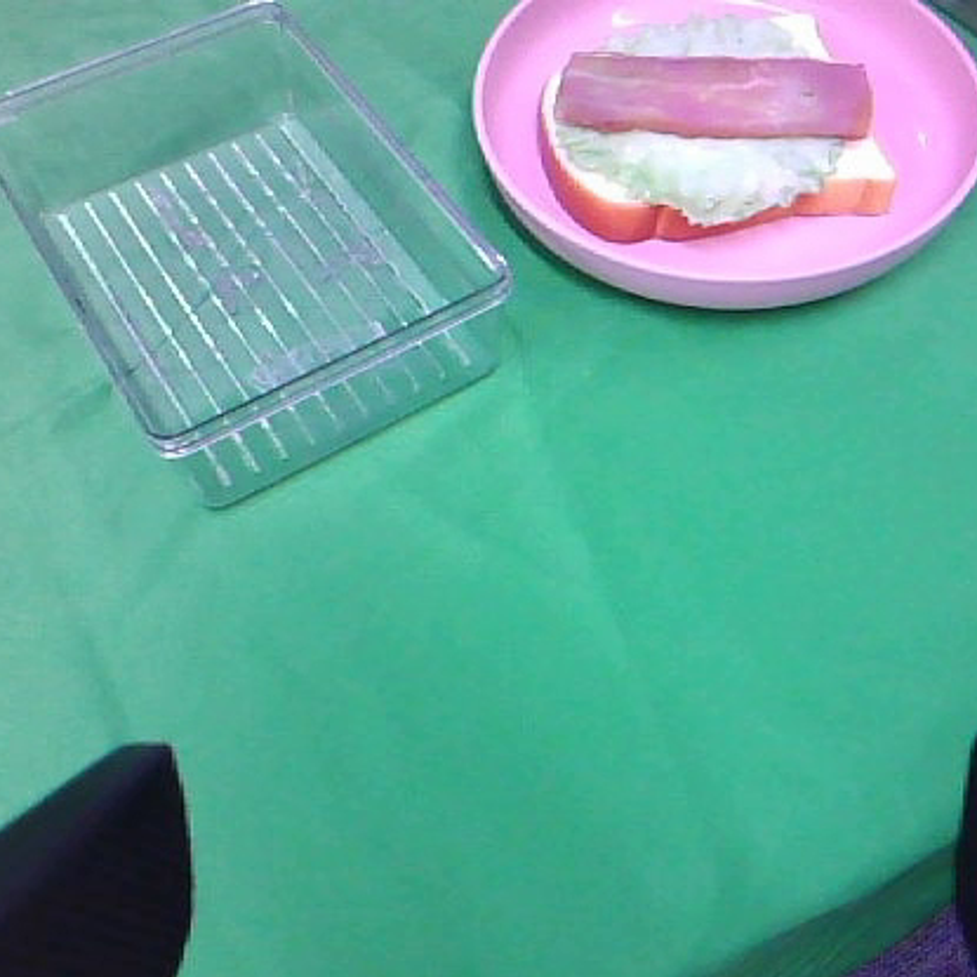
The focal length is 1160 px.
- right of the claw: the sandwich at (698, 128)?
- Yes
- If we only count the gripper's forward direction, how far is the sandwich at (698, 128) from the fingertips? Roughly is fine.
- Looks like 39 centimeters.
